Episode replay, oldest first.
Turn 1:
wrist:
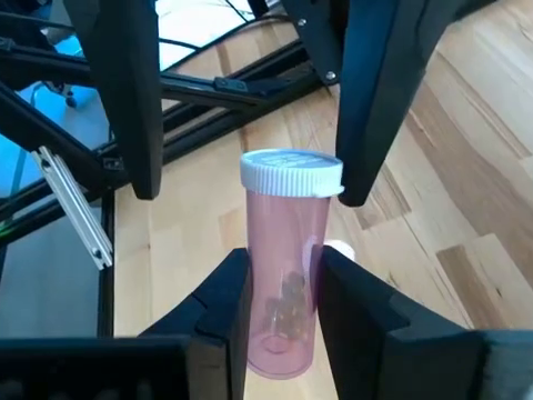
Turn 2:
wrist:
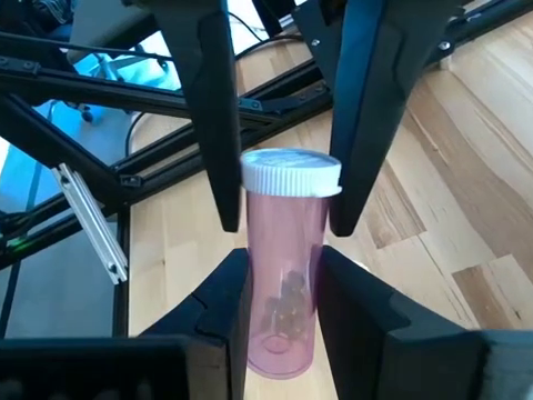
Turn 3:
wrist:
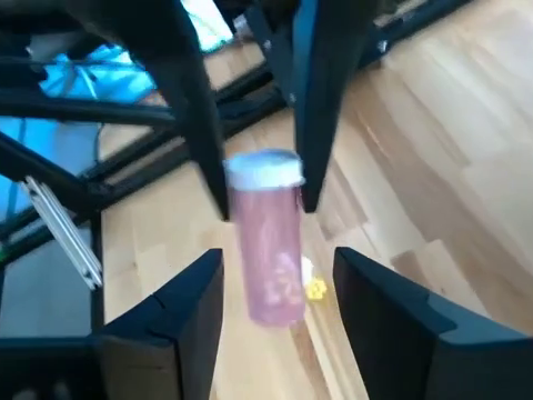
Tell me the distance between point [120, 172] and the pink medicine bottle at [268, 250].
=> 16.8 in
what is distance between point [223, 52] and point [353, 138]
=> 10.7 in
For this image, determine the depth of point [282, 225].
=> 4.8 in
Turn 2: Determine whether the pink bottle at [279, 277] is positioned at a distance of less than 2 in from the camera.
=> no
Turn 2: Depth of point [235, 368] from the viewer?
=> 2.8 in
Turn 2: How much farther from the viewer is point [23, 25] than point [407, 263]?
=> 52.4 in
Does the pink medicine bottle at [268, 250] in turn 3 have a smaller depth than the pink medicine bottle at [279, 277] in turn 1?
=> no
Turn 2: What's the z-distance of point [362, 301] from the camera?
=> 2.8 in
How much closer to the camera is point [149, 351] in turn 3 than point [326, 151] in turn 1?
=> 12.6 in
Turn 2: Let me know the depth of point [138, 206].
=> 18.4 in
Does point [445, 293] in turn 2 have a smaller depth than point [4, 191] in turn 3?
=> yes
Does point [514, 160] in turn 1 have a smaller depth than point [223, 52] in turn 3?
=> yes
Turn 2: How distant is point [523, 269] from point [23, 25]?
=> 82.5 in
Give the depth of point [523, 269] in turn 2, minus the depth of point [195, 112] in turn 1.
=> -7.1 in
